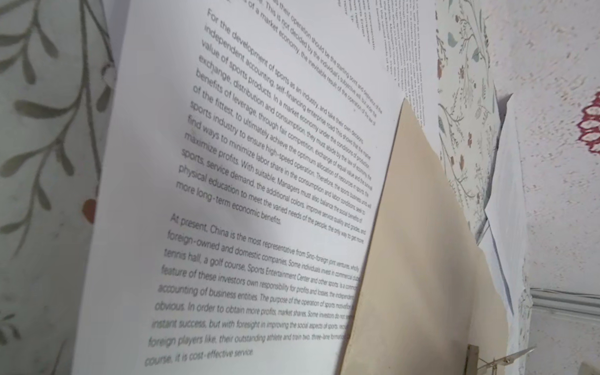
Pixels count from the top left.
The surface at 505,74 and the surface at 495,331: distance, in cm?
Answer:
Around 34.9 centimeters.
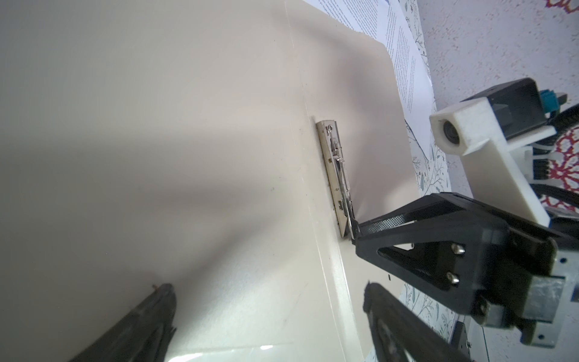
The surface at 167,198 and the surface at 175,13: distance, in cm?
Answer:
Around 9.7 centimeters.
